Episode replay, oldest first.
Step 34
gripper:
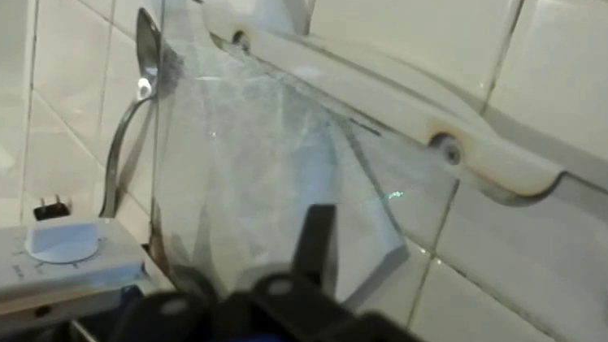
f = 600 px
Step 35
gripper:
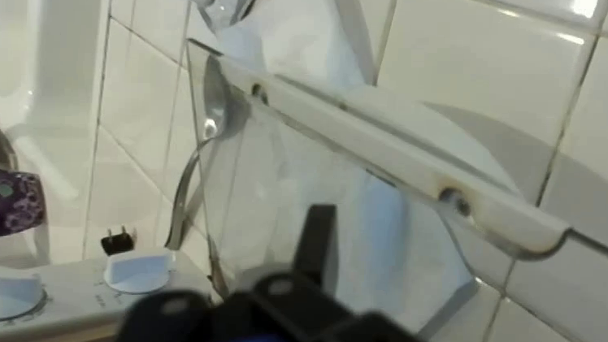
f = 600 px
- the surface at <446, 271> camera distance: 27.0 centimeters
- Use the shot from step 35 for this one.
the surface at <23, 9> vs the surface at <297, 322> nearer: The surface at <297, 322>
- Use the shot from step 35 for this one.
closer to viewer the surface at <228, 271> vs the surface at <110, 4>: The surface at <228, 271>
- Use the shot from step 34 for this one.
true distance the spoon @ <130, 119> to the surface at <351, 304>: 22.9 centimeters
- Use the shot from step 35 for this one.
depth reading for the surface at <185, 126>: 49.6 centimeters
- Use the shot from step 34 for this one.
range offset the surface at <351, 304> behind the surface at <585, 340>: 8.7 centimeters
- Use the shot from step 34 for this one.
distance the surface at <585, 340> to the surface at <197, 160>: 25.8 centimeters
